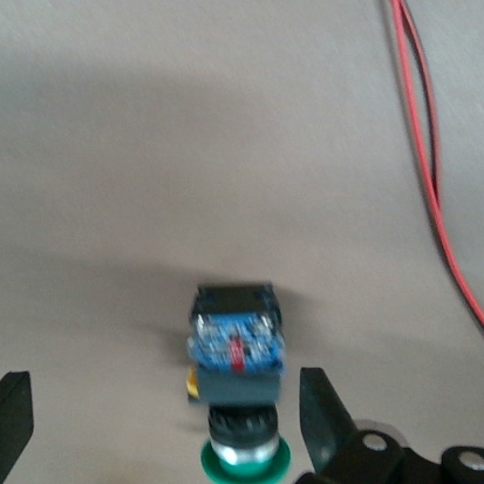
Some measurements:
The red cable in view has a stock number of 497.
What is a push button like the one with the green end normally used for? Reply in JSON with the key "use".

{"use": "pressing to switch or start an electrical device or machine"}

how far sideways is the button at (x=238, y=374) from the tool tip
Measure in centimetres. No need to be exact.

right 3 centimetres

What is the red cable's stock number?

497

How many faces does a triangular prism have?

A triangular prism has five faces.

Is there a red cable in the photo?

Yes, at the upper right.

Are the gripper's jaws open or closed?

The gripper's jaws are open, with a wide gap between them.

